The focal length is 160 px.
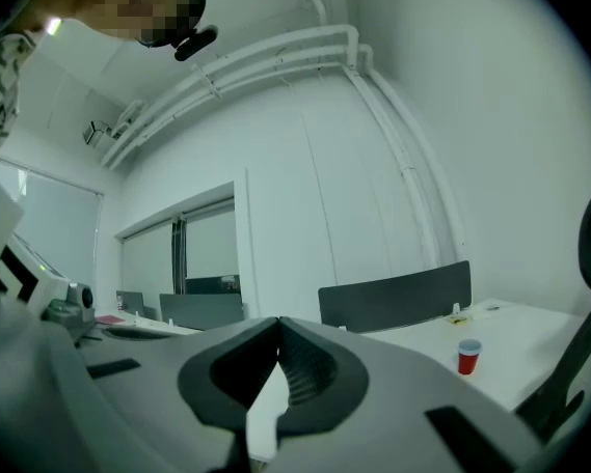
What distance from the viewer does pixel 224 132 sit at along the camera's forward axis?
1.18 m

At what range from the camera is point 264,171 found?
101.7cm

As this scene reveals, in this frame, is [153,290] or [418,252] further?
[153,290]

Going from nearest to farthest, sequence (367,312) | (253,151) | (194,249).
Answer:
(367,312) → (253,151) → (194,249)

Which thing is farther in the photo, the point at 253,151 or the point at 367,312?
the point at 253,151

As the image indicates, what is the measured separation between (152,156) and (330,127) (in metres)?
2.16

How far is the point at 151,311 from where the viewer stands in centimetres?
121.0

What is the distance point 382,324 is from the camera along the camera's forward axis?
2.068 feet

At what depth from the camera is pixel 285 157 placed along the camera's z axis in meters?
1.00

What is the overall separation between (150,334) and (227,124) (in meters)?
1.64

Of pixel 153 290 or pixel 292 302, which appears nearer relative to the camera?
pixel 292 302

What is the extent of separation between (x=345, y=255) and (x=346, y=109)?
1.08m

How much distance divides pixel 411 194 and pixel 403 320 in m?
0.65

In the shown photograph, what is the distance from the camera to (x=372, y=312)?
64.9 centimetres

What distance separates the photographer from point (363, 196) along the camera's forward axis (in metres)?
0.86

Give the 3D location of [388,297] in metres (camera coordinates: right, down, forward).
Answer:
(0.433, 0.274, 0.642)

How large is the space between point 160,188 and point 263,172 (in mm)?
1187

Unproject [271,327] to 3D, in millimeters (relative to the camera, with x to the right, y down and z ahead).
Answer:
(-15, 59, 91)

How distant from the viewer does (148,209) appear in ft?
4.13

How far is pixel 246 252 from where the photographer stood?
92.9 cm

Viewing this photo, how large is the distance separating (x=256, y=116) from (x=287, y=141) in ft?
1.52

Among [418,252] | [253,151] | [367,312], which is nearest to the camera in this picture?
[367,312]

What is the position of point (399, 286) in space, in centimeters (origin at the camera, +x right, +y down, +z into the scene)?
(48.1, 22.6, 63.8)
